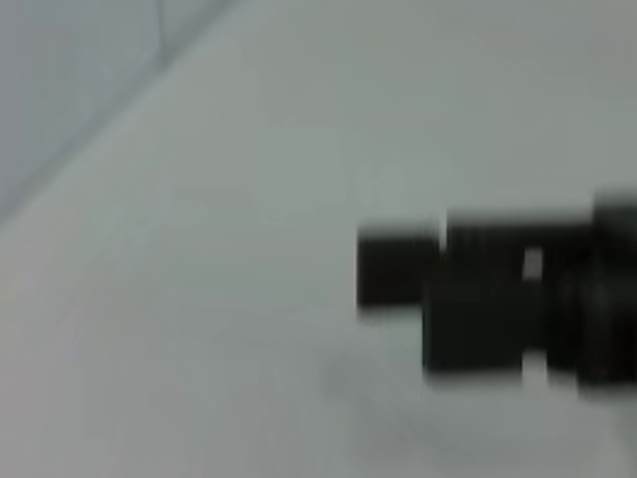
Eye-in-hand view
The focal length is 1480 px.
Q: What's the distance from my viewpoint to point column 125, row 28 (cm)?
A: 58.8 centimetres
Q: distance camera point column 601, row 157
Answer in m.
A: 0.609 metres
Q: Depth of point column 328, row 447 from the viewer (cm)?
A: 50.0 centimetres
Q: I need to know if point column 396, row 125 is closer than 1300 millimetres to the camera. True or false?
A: true
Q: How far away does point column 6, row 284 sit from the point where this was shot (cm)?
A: 55.2 centimetres
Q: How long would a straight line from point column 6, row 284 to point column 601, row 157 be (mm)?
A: 244 millimetres
